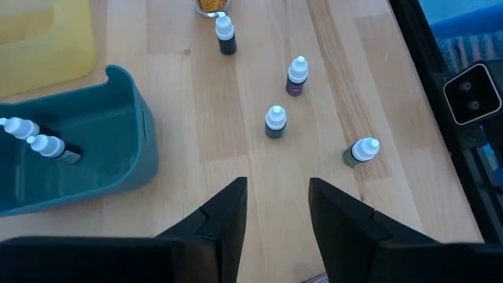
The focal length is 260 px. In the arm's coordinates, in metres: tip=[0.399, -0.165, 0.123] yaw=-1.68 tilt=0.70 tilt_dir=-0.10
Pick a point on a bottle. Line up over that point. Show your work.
Bottle: at (49, 145)
Spot straight below the gripper: (268, 214)
Error right in the image ≈ -0.182 m
Error up in the image ≈ 0.053 m
Image right, in the arm's axes = (cos(yaw), sin(yaw)) = (cos(-1.68), sin(-1.68)) = (-0.109, -0.994)
Image up, in the arm's axes = (-sin(yaw), cos(yaw)) = (0.994, -0.109)
Move = error right × image right + error up × image up = -0.182 × (-0.109, -0.994) + 0.053 × (0.994, -0.109) = (0.073, 0.175) m
Goal = tip + move = (0.399, -0.165) + (0.073, 0.175) = (0.472, 0.010) m
Length of the move = √(0.073² + 0.175²) = 0.190 m
Lined up already (within 0.02 m)? 0.190 ≥ 0.02, so no
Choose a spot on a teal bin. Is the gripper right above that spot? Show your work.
Teal bin: at (98, 115)
Spot straight below the gripper: (268, 214)
Error right in the image ≈ -0.170 m
Error up in the image ≈ 0.098 m
Image right, in the arm's axes = (cos(yaw), sin(yaw)) = (cos(-1.68), sin(-1.68)) = (-0.109, -0.994)
Image up, in the arm's axes = (-sin(yaw), cos(yaw)) = (0.994, -0.109)
Move = error right × image right + error up × image up = -0.170 × (-0.109, -0.994) + 0.098 × (0.994, -0.109) = (0.116, 0.158) m
Goal = tip + move = (0.399, -0.165) + (0.116, 0.158) = (0.515, -0.007) m
Length of the move = √(0.116² + 0.158²) = 0.196 m
Lined up (within 0.02 m)? 0.196 ≥ 0.02, so no
